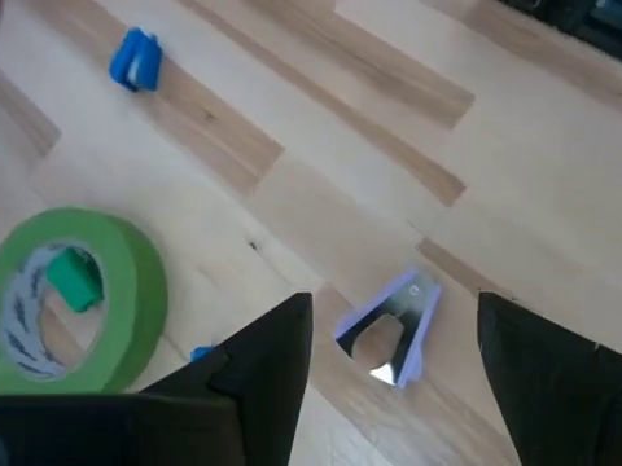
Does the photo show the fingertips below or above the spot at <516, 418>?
above
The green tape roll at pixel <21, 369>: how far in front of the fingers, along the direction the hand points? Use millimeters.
103 mm
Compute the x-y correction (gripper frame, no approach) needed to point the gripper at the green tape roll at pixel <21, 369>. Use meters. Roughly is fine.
left: 0.21 m, then down: 0.10 m
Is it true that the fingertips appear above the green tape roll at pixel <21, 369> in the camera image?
yes
